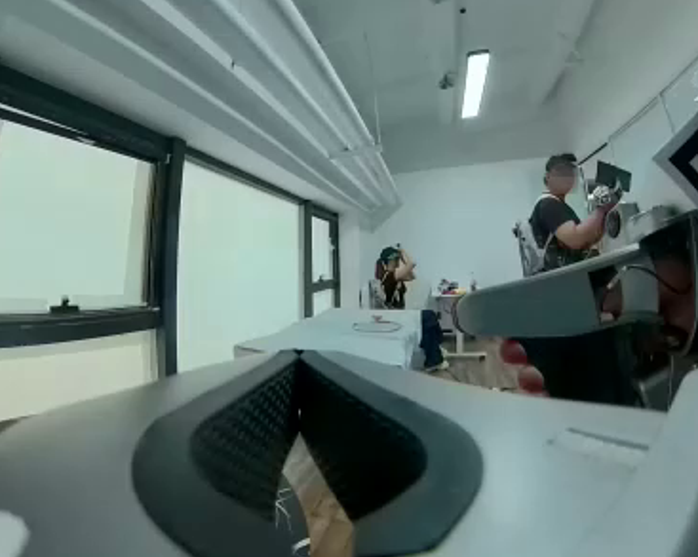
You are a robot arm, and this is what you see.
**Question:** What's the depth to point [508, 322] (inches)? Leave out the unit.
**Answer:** 5.7

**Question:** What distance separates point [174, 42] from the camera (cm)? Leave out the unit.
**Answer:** 74.1

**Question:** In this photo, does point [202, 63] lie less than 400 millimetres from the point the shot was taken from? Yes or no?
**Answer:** No

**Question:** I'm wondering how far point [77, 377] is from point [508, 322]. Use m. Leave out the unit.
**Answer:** 1.385

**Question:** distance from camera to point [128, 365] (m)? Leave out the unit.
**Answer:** 1.084

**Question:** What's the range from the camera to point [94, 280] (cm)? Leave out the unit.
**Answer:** 92.1

